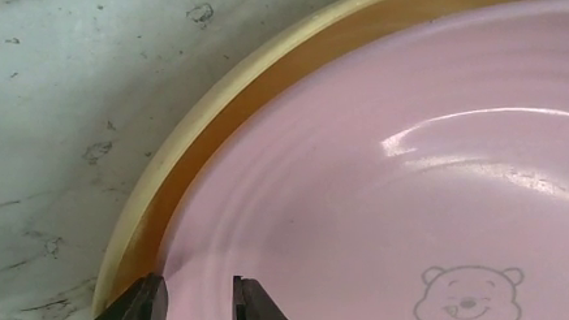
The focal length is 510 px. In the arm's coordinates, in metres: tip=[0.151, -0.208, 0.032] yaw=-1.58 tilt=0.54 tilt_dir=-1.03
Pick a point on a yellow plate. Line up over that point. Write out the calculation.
Yellow plate: at (379, 11)
Going straight down, the gripper lands at: (188, 276)
Error right in the picture ≈ 0.054 m
Error up in the picture ≈ 0.072 m
Picture right, in the arm's axes = (cos(yaw), sin(yaw)) = (cos(-1.58), sin(-1.58)) = (-0.009, -1.000)
Picture up, in the arm's axes = (-sin(yaw), cos(yaw)) = (1.000, -0.009)
Move = error right × picture right + error up × picture up = 0.054 × (-0.009, -1.000) + 0.072 × (1.000, -0.009) = (0.072, -0.055) m
New position = tip + move = (0.151, -0.208) + (0.072, -0.055) = (0.223, -0.263) m
Length of the move = √(0.072² + (-0.055)²) = 0.091 m
Lined up to begin with (within 0.02 m)? 0.091 ≥ 0.02, so no
